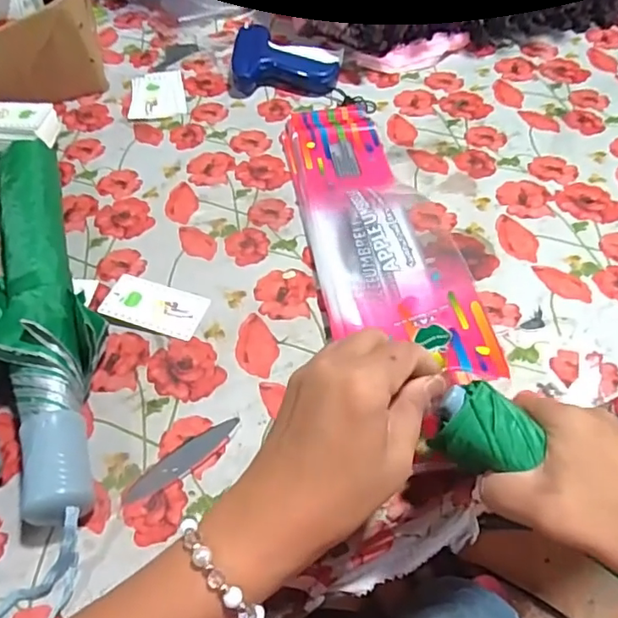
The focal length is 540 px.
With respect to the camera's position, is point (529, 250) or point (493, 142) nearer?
point (529, 250)

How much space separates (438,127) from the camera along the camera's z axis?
539 millimetres

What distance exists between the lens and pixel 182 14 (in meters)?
0.690

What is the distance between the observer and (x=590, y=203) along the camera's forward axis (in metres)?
0.462

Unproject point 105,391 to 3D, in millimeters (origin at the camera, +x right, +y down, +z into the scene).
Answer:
(-140, 57, 374)

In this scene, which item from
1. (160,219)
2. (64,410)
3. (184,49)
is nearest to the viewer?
(64,410)

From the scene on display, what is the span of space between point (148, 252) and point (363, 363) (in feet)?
0.869

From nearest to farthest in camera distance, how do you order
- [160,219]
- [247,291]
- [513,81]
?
[247,291] → [160,219] → [513,81]

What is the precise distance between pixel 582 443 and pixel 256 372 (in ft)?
0.670

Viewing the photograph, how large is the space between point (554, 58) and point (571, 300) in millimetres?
346

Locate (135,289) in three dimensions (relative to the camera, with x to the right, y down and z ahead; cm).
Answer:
(-13.4, -1.5, 42.0)

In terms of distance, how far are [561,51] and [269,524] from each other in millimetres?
613

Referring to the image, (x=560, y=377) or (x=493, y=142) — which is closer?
(x=560, y=377)

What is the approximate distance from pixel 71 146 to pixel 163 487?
14.80 inches

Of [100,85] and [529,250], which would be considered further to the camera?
[100,85]

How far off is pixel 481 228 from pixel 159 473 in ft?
1.023

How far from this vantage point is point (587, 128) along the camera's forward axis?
0.525 metres

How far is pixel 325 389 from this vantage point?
0.811 ft

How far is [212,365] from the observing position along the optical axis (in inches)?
15.06

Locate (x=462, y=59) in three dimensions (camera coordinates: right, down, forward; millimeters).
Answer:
(172, -279, 608)

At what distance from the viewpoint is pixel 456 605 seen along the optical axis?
49.7 cm

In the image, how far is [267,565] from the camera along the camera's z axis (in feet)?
0.757

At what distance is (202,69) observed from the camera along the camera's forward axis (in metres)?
0.621
